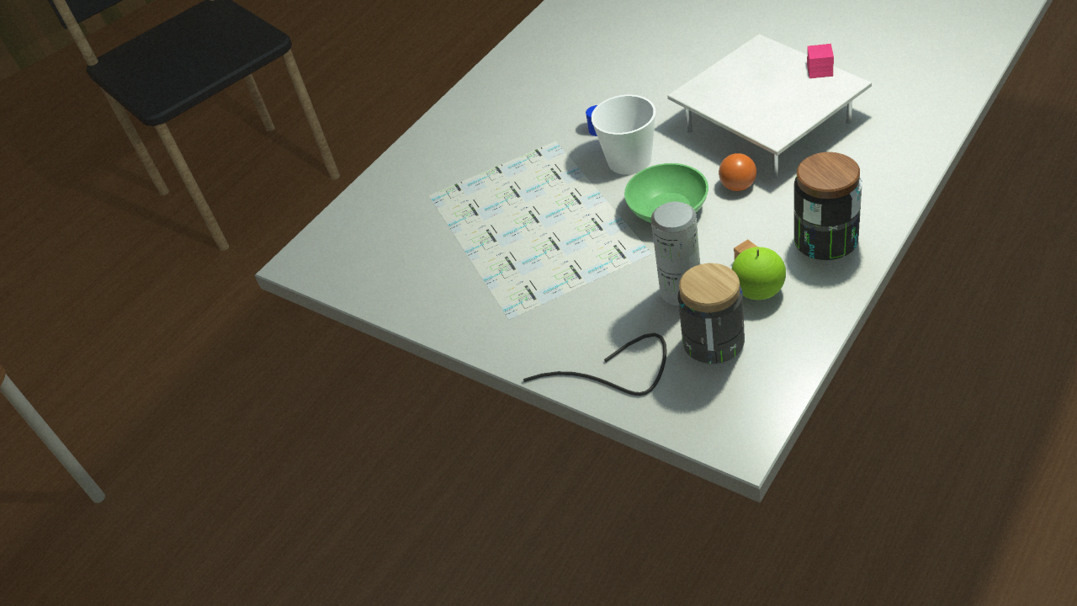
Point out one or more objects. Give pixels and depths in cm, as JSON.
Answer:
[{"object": "block", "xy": [819, 61], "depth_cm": 147.0}, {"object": "jar", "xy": [711, 313], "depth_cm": 119.1}]

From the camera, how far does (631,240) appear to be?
142.4cm

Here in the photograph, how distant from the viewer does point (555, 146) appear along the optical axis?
5.222 ft

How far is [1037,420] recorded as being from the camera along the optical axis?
84.02 inches

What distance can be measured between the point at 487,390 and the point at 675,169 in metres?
1.084

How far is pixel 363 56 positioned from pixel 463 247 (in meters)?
2.230

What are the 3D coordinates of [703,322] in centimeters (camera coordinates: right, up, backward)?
(18.7, -2.2, -119.9)

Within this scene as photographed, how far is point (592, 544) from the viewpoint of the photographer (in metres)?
2.111

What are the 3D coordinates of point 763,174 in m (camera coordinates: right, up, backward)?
(0.312, 0.178, -1.470)

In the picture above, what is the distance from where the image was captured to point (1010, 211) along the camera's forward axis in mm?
2541

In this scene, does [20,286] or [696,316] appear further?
[20,286]

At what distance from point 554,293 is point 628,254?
115 millimetres

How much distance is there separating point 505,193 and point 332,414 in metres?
1.102

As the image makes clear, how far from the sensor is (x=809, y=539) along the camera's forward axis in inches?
80.22

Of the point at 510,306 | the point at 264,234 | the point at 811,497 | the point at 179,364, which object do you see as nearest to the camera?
the point at 510,306

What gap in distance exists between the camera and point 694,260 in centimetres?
127.6

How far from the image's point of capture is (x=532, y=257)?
1.433 m

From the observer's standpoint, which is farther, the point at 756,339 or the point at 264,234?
the point at 264,234
